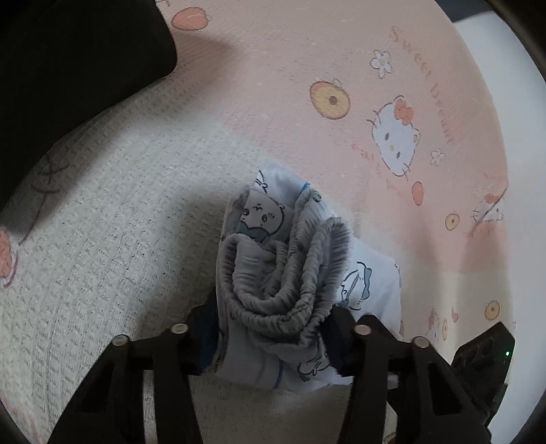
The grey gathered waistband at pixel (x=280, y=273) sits 10.2 cm from the camera.
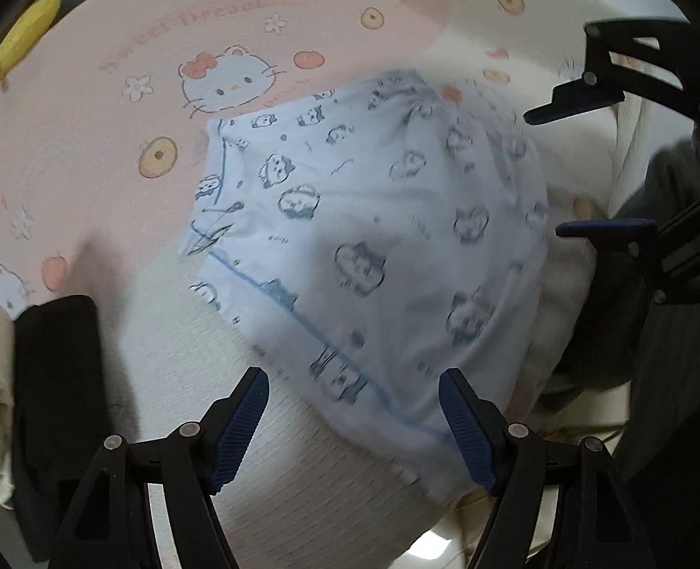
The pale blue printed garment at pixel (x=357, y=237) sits 22.7 cm from the camera.
